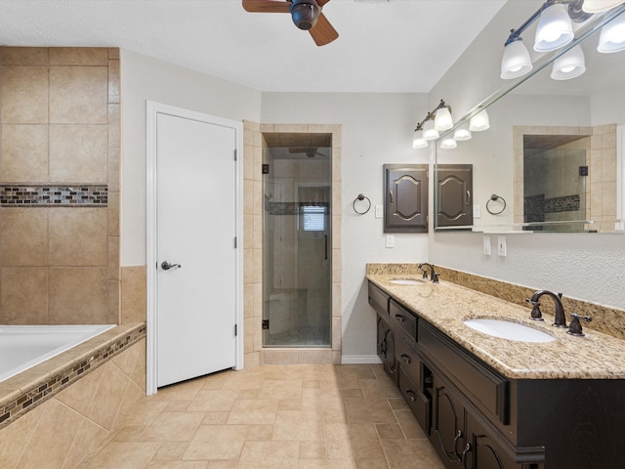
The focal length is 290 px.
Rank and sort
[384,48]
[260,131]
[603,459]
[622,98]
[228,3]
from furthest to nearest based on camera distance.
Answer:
1. [260,131]
2. [384,48]
3. [228,3]
4. [622,98]
5. [603,459]

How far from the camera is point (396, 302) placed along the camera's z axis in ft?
6.19

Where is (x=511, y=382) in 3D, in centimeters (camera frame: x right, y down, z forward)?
(58, 43, 85)

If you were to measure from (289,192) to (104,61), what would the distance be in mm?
1747

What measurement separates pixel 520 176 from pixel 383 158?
132 centimetres

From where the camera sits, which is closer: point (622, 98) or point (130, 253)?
point (622, 98)

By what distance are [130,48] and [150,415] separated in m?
2.59

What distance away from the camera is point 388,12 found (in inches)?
69.5

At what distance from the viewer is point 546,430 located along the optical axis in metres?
0.84

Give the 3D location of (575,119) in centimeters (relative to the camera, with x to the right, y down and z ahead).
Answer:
(112, -49, 124)

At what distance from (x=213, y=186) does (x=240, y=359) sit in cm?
153

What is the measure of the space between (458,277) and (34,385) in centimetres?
253

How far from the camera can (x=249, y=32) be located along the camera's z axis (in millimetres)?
1954

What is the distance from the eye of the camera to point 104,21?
1.87 metres

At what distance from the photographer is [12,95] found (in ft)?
6.92

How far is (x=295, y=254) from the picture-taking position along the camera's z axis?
9.84ft

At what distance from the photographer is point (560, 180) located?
1324mm

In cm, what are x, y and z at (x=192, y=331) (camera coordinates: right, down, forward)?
(-98, 79, 239)

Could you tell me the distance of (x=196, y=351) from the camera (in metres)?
2.40

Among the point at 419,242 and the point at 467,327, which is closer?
the point at 467,327

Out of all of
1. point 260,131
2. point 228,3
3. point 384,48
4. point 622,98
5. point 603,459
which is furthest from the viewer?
point 260,131

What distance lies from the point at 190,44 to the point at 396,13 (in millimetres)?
1414

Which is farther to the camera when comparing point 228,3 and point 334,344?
point 334,344
